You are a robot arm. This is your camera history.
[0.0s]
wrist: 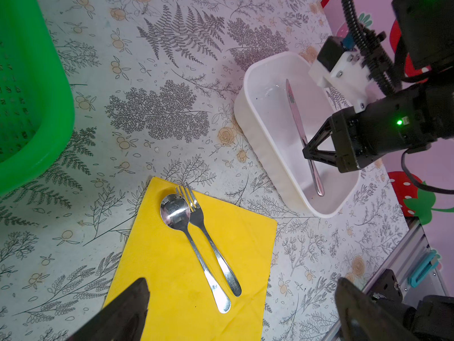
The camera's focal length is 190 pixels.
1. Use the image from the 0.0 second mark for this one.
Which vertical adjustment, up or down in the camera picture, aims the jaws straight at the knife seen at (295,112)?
Up
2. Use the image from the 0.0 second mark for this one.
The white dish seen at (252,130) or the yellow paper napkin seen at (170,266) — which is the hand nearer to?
The yellow paper napkin
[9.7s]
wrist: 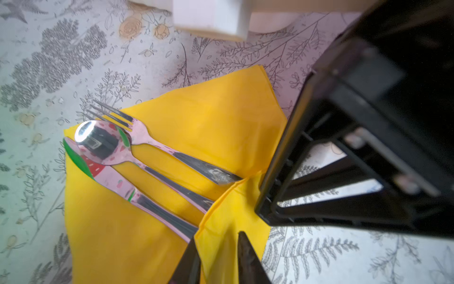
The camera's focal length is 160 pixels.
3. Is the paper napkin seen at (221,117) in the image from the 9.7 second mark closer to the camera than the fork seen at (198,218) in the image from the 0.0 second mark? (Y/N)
Y
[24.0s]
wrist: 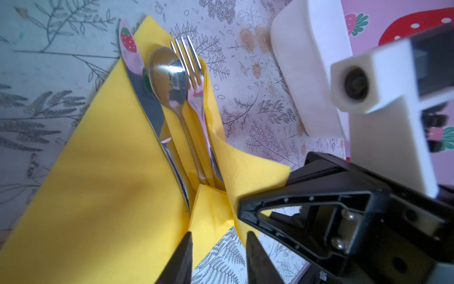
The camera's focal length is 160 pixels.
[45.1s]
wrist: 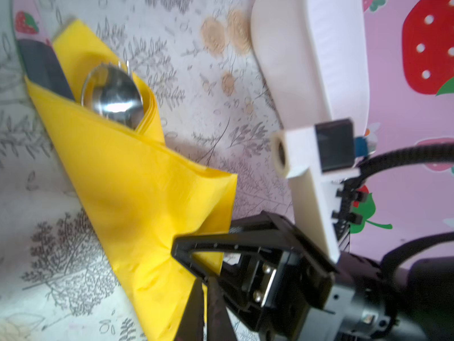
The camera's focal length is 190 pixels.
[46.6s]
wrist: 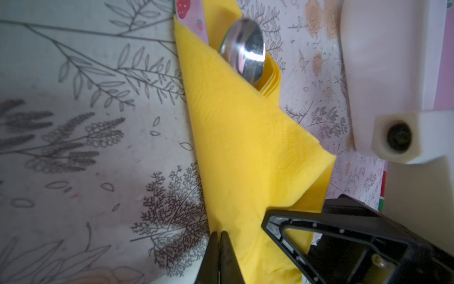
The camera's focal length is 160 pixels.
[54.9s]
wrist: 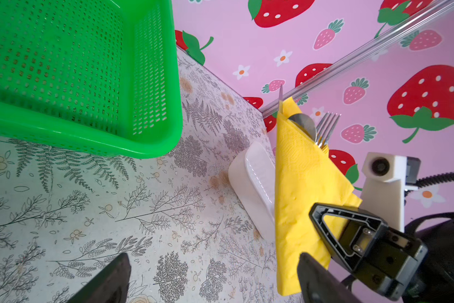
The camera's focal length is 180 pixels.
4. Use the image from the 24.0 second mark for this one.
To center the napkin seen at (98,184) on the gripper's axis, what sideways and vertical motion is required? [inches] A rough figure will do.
Left 3 inches; up 1 inch
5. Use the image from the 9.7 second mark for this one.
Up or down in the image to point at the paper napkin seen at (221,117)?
Up
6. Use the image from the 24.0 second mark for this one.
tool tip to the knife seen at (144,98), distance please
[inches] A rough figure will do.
5 inches
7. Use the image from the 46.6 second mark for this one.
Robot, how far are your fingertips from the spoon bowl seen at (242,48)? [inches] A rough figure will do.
4 inches
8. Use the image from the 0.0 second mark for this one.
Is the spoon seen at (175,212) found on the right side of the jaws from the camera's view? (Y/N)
N
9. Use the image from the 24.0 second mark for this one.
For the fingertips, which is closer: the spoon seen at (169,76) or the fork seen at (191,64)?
The spoon
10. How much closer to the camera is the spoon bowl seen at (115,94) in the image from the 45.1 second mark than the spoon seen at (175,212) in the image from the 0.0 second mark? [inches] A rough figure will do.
5 inches
